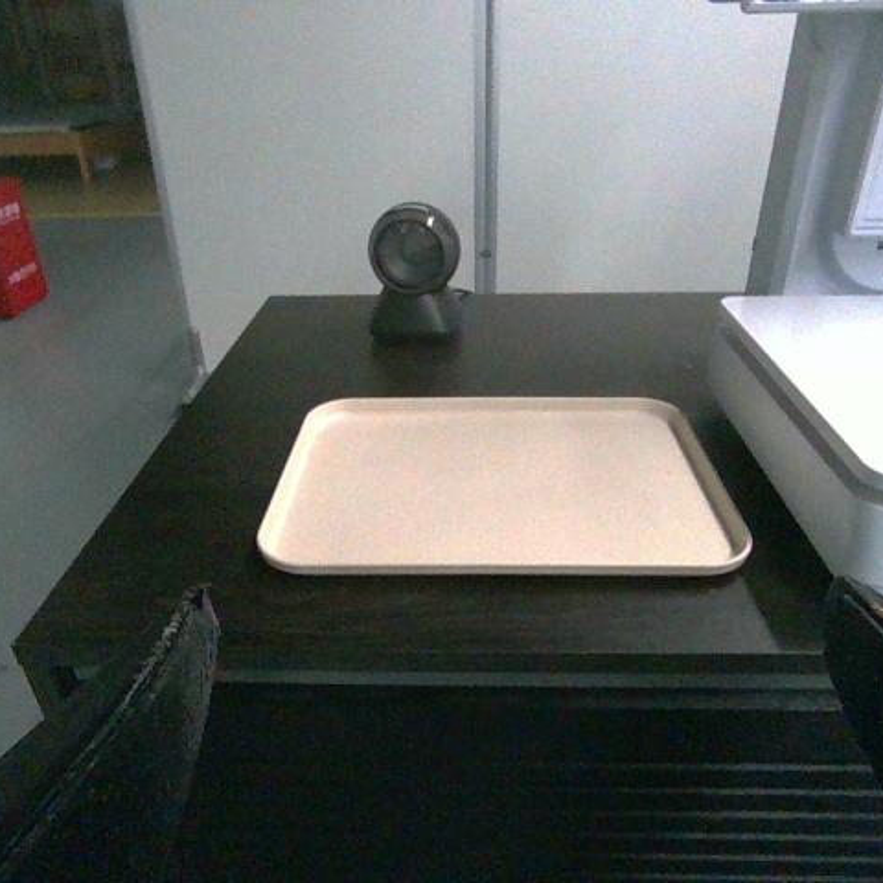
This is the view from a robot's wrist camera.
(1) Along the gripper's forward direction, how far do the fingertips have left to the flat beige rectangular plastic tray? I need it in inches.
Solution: The flat beige rectangular plastic tray lies ahead of the gripper tips, along the gripper axis, by 14.4 inches.
